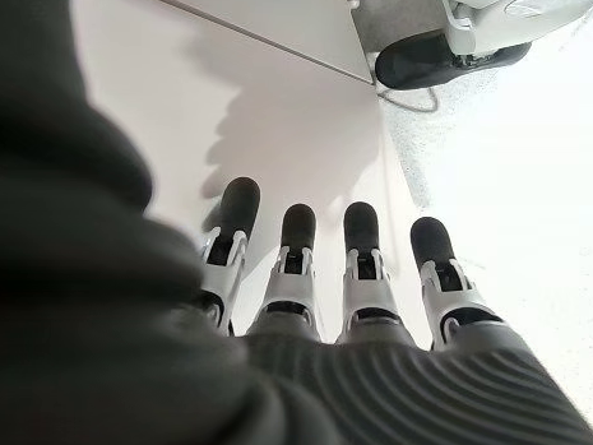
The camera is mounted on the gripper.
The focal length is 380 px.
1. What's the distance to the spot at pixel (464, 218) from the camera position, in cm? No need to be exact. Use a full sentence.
The camera is separated from the spot at pixel (464, 218) by 53 cm.
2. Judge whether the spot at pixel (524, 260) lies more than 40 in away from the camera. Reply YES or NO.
NO.
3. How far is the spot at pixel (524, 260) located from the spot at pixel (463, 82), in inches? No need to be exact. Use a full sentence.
Going straight from the spot at pixel (524, 260) to the spot at pixel (463, 82) covers 10 in.
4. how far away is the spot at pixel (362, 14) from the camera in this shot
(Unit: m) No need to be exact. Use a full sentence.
In this image, the depth of the spot at pixel (362, 14) is roughly 0.52 m.
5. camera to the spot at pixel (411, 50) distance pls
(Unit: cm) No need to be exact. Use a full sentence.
Measured from the camera, the spot at pixel (411, 50) is 47 cm away.
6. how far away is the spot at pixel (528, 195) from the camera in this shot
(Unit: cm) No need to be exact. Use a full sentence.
From where the picture was taken, the spot at pixel (528, 195) is about 50 cm away.
